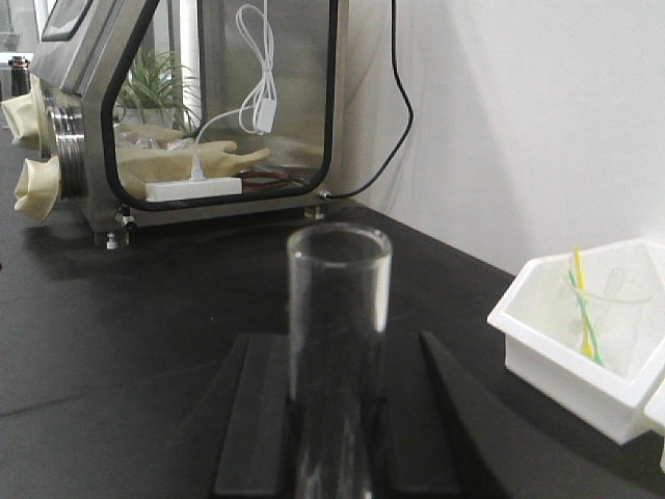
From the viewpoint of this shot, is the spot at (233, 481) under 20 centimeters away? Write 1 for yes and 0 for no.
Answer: 1
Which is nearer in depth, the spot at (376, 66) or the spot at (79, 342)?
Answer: The spot at (79, 342).
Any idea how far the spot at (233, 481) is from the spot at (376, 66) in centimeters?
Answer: 103.5 centimeters.
